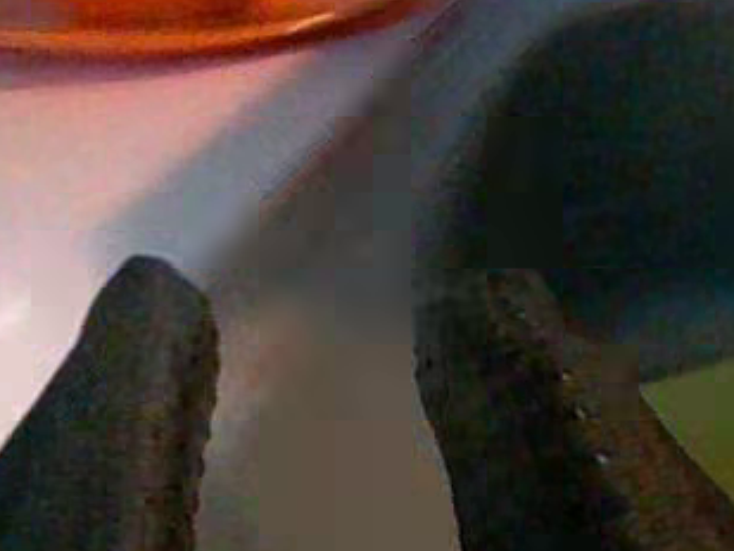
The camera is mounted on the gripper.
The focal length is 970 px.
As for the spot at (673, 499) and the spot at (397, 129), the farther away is the spot at (397, 129).
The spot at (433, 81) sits 32.7 cm from the camera.
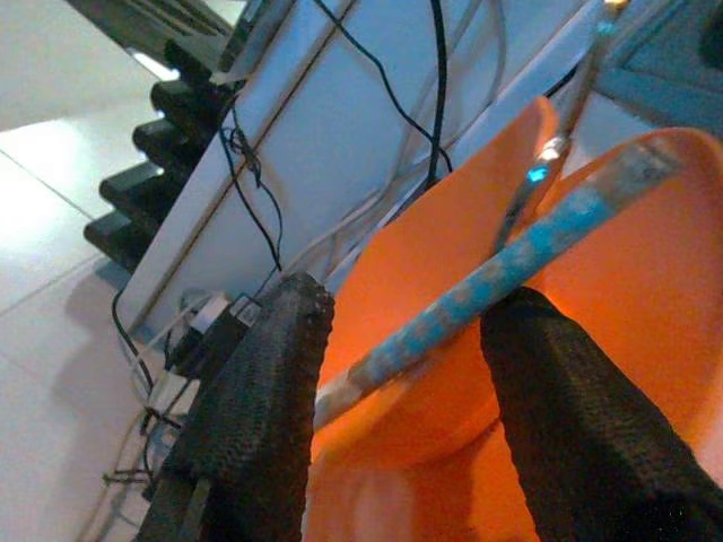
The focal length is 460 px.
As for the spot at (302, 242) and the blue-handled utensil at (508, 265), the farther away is the spot at (302, 242).
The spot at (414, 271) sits 26.7 cm from the camera.
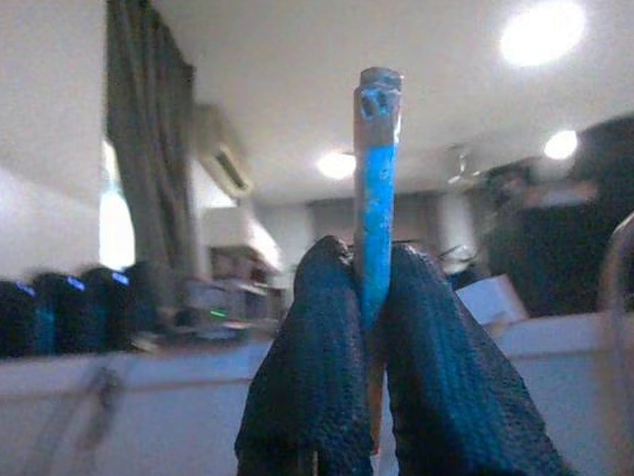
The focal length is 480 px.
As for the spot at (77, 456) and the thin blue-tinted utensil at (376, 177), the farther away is the spot at (77, 456).
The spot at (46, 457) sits 52.1 cm from the camera.
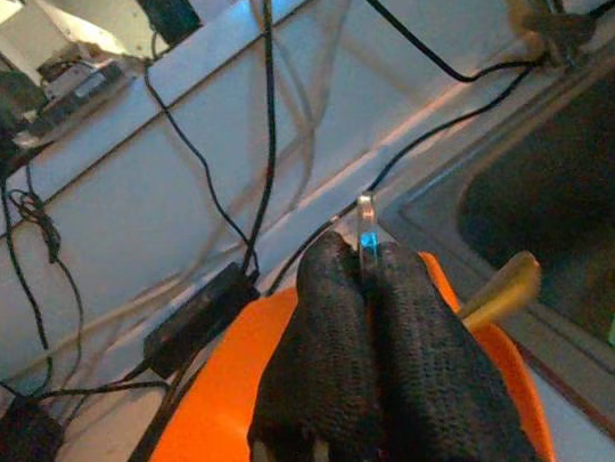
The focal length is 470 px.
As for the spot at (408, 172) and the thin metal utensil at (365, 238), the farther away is the spot at (408, 172).
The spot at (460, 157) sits 45.1 cm from the camera.
